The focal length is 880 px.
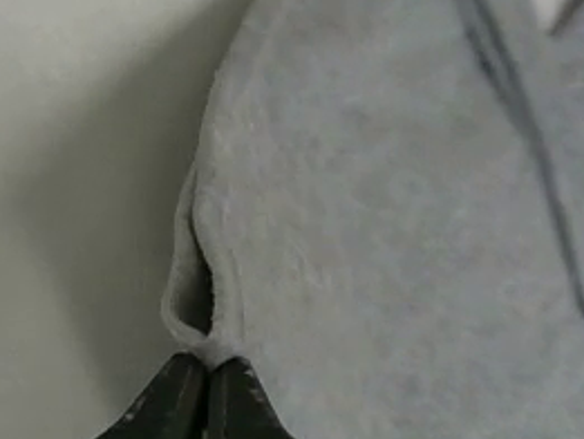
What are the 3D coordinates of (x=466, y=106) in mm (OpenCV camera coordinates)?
(66, -42, 340)

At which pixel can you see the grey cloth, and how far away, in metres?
[430, 245], 0.319 metres

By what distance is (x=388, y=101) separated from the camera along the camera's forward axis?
29.8 cm

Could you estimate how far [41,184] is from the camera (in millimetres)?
198

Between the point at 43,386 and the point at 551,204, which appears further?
the point at 551,204

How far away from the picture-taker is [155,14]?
0.738 feet

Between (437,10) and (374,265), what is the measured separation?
0.325 feet

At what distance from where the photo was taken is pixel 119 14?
0.216 meters

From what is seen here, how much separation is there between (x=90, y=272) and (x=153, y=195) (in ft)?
0.091

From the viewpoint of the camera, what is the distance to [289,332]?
0.256m

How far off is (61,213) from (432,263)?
0.522 ft

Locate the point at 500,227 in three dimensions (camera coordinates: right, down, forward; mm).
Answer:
(84, 4, 361)

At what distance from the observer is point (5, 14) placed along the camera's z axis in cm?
19.1

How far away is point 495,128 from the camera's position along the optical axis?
0.358 meters

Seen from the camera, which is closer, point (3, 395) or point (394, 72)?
point (3, 395)

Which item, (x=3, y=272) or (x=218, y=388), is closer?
(x=218, y=388)

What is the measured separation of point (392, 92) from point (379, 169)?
1.09 inches

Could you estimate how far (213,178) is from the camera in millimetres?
232
